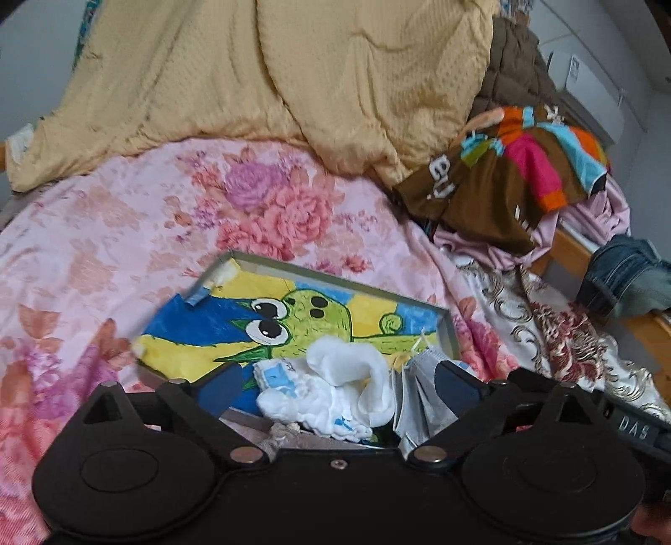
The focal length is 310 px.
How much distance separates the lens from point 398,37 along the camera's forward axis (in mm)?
727

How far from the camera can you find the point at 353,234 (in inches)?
23.94

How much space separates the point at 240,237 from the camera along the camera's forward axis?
52.9cm

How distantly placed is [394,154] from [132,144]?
581 millimetres

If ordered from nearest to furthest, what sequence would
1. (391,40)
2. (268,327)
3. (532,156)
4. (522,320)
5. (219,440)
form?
1. (219,440)
2. (268,327)
3. (522,320)
4. (532,156)
5. (391,40)

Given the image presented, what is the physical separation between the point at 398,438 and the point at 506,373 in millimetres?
206

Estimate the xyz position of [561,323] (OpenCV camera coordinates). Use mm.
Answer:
(359, 56, 413)

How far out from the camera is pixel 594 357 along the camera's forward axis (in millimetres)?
348

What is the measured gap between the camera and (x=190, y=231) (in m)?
0.48

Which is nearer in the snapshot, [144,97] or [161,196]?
[161,196]

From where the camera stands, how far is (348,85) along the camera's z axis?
75.8 centimetres

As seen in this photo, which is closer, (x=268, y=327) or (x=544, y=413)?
(x=544, y=413)

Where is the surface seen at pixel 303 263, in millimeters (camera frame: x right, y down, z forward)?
(-62, -45, 545)

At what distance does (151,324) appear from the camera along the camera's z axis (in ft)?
0.98

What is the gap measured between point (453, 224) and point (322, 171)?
304 millimetres

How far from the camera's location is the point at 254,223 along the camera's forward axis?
0.56m

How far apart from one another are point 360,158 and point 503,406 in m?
0.64

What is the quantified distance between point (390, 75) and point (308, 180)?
461 mm

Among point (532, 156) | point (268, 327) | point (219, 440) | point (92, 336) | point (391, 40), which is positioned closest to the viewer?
point (219, 440)

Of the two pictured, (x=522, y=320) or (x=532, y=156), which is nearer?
(x=522, y=320)

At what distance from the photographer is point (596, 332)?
0.38m

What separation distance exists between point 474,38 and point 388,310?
740mm

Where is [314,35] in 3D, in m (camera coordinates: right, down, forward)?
(-0.074, -0.739, 0.692)
